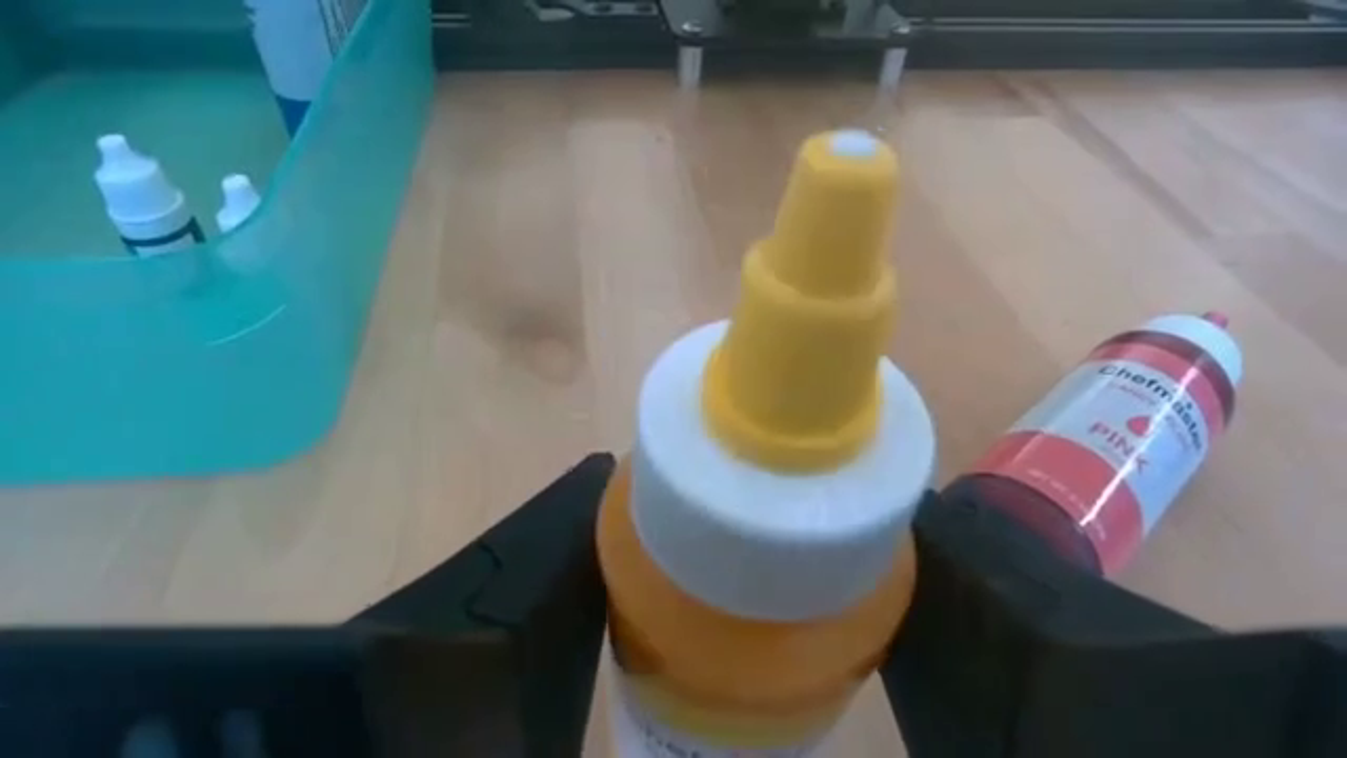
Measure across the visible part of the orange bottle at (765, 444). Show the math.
Real size ≈ 2.6 cm
Endpoints: (636, 444), (933, 444)
Size in the image = 933 − 636 = 297 px
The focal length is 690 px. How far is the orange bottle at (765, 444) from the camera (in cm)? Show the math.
Depth = focal length × real size ÷ size in the image = 690 × 2.6 ÷ 297 = 6.0 cm
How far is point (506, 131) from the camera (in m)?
0.287
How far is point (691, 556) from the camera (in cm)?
6.0
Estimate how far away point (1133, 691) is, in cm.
4.9
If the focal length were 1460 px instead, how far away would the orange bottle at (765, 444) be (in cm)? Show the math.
Depth = focal length × real size ÷ size in the image = 1460 × 2.6 ÷ 297 = 12.8 cm
